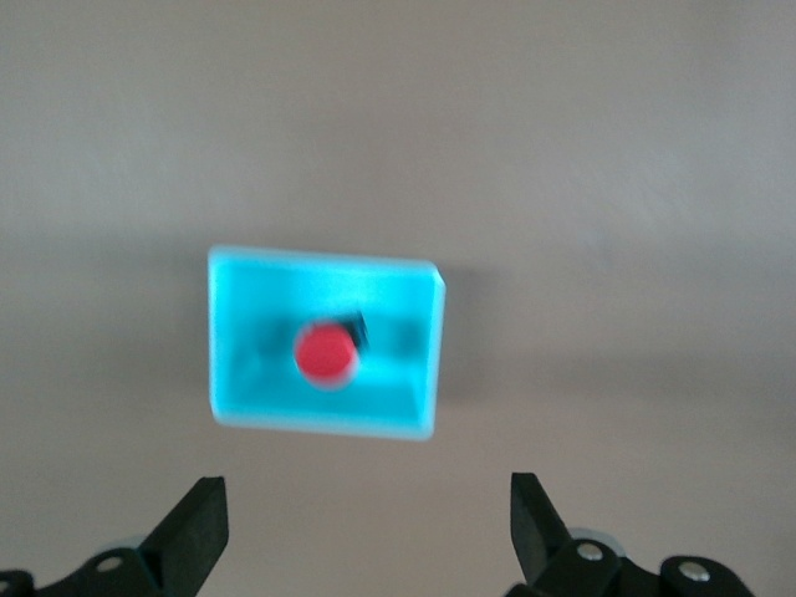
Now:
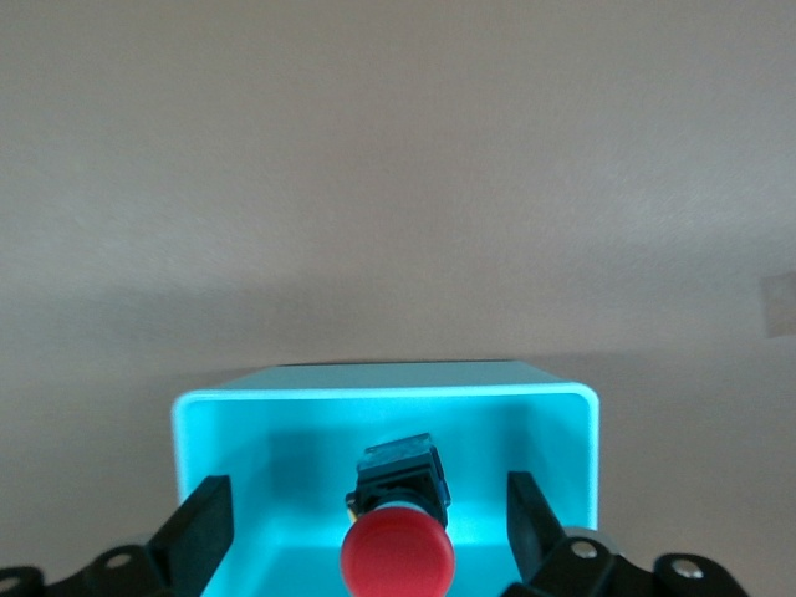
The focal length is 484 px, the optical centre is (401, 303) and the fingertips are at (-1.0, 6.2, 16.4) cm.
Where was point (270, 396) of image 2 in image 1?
[266, 265]
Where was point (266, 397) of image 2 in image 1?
[264, 265]
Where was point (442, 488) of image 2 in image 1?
[361, 334]
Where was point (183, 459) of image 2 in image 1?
[213, 297]
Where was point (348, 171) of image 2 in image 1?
[325, 136]
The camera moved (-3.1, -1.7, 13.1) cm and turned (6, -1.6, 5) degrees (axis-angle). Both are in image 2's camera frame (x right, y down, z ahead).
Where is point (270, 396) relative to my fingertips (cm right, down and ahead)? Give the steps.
Same point in image 1: (266, 265)
Lens distortion: small
With the camera's turn undone = (266, 265) rotated by (-6, 1.6, -5) degrees = (280, 327)
Parallax in y = 327 - 396 = -69 px
Pixels from centre = 327 - 303 = 24 px
Depth = (focal length × move down - pixels from centre × move ahead) / parallax = (484 × (-1.7) - 24 × 13.1) / (-69) = (-822.8 - 314.4) / (-69) = -1137.2 / (-69) = 16.5 cm
Right of the camera = (x - centre x) × depth / focal length = (270 - 401) × 16.5 / 484 = -4.5 cm
Down from the camera = (y - centre y) × depth / focal length = (396 - 303) × 16.5 / 484 = 3.2 cm
Offset = (right, down, depth) - fingertips = (-4.5, 3.2, 16.5) - (-1.0, 6.2, 16.4) = (-3.5, -3.0, 0.1) cm
Would the fingertips close on that exact spot? no
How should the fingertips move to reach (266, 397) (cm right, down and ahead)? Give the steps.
Same point in image 1: (264, 265)
Lens distortion: small
With the camera's turn undone = (264, 265) rotated by (-6, 1.6, -5) degrees = (278, 327)
Parallax in y = 327 - 397 = -70 px
Pixels from centre = 327 - 303 = 24 px
Depth = (focal length × move down - pixels from centre × move ahead) / parallax = (484 × (-1.7) - 24 × 13.1) / (-70) = (-822.8 - 314.4) / (-70) = -1137.2 / (-70) = 16.2 cm
Right of the camera = (x - centre x) × depth / focal length = (266 - 401) × 16.2 / 484 = -4.5 cm
Down from the camera = (y - centre y) × depth / focal length = (397 - 303) × 16.2 / 484 = 3.1 cm
Offset = (right, down, depth) - fingertips = (-4.5, 3.1, 16.2) - (-1.0, 6.2, 16.4) = (-3.5, -3.1, -0.2) cm
Would the fingertips close on that exact spot? no
